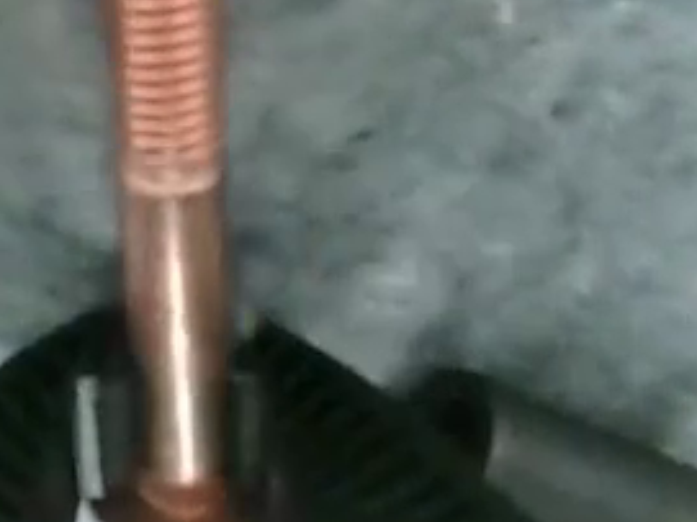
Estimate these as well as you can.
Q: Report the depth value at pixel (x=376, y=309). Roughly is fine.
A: ~13 centimetres
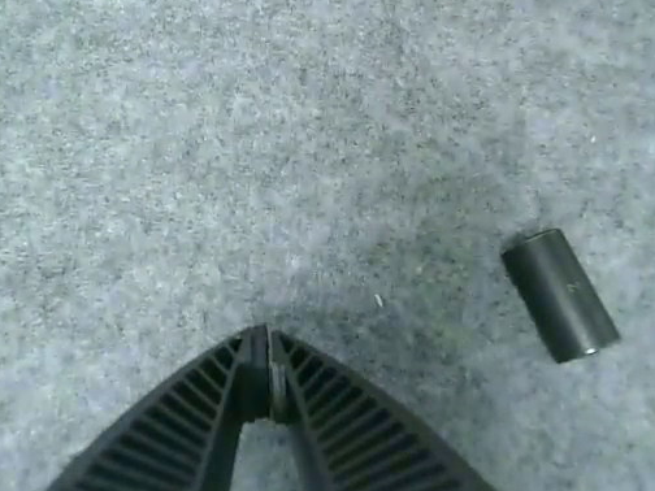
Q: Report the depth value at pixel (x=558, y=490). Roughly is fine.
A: ~17 centimetres
